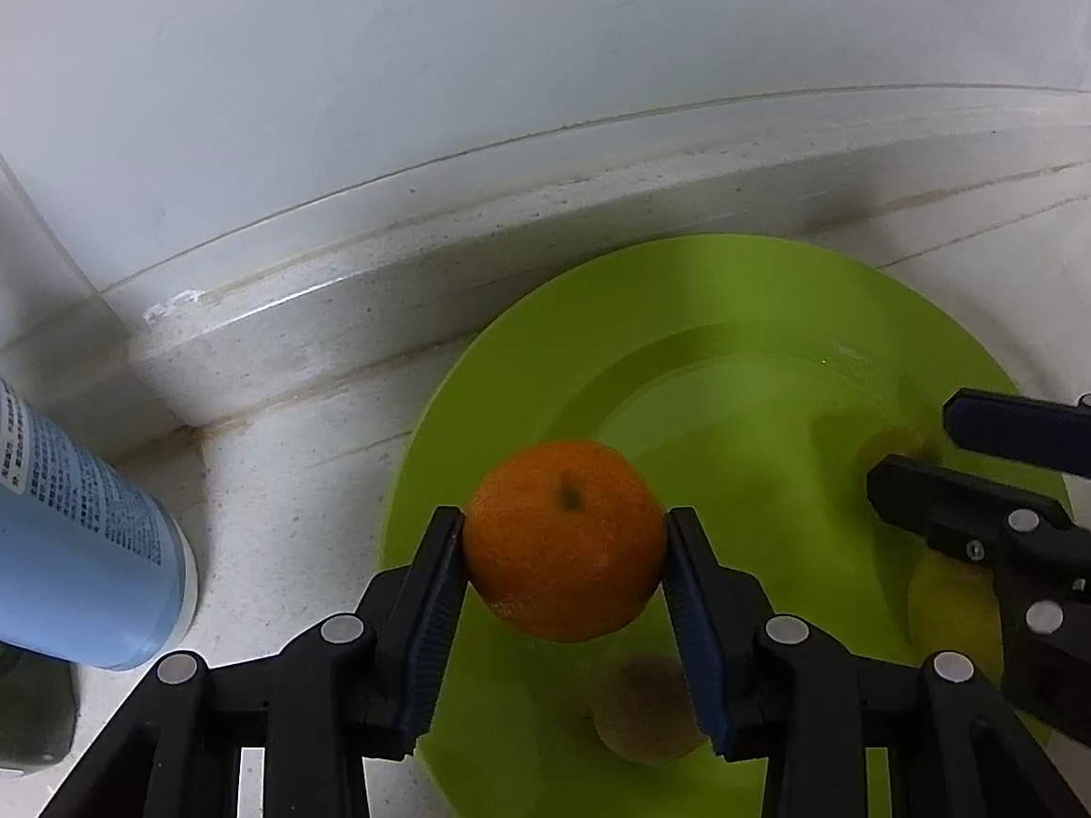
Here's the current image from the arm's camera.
Determine whether the large orange is narrower than 6 cm. Yes or no?
Yes
Work out how far the green plate seen at column 749, row 368 is from the large orange seen at column 562, row 536. I need it in centimetres. Roughly is fine. Digits only.
12
